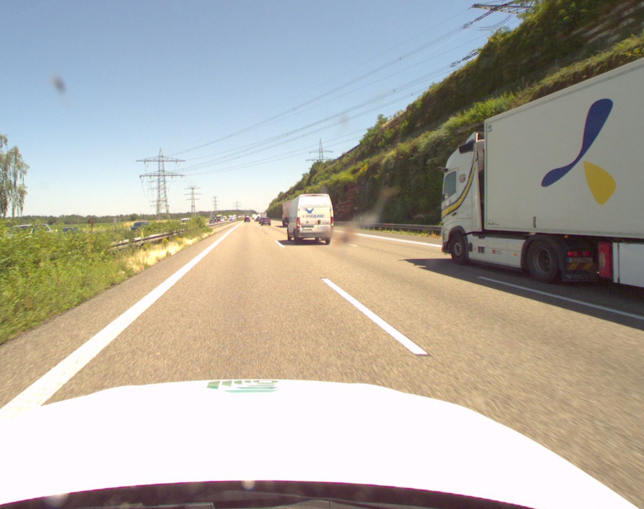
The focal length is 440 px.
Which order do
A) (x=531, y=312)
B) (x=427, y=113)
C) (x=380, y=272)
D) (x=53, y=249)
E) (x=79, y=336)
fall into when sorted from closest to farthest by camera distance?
(x=79, y=336) < (x=531, y=312) < (x=53, y=249) < (x=380, y=272) < (x=427, y=113)

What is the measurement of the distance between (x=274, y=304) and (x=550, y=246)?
6.36 m

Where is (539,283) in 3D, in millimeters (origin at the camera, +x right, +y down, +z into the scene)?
(4469, 547, 10576)

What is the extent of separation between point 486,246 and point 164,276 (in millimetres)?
8717

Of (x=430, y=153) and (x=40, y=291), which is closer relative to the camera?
(x=40, y=291)

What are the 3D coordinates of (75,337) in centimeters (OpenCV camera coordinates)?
(-314, 106, 522)

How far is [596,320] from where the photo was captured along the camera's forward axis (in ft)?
23.1

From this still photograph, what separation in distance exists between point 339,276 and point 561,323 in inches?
212

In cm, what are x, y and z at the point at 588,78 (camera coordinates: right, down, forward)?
(491, -333, 920)

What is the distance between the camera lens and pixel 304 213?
22695 mm

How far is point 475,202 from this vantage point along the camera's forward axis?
44.1 ft

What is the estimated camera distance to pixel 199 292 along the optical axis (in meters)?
8.71

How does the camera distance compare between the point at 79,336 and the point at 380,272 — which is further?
the point at 380,272

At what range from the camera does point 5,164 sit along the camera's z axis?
43827 mm

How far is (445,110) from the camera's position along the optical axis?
52519 millimetres

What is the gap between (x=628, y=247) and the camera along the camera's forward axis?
30.6 feet

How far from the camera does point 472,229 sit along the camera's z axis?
13623 millimetres

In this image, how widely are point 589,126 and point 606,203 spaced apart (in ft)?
4.91

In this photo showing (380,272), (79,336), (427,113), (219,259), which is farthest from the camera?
(427,113)

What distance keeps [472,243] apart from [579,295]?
477 centimetres

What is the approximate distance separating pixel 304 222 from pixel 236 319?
16469 mm

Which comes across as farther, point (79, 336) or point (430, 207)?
point (430, 207)

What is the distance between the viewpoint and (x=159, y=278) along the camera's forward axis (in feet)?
34.4
